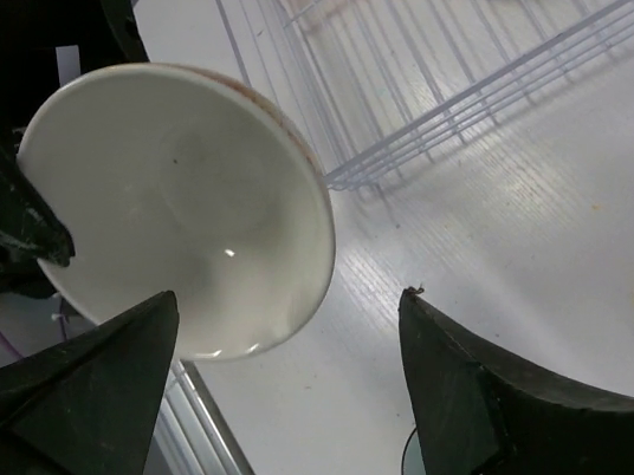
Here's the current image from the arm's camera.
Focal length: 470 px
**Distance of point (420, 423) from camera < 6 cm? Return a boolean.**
false

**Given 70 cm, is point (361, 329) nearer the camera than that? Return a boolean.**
true

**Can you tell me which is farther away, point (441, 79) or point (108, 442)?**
point (441, 79)

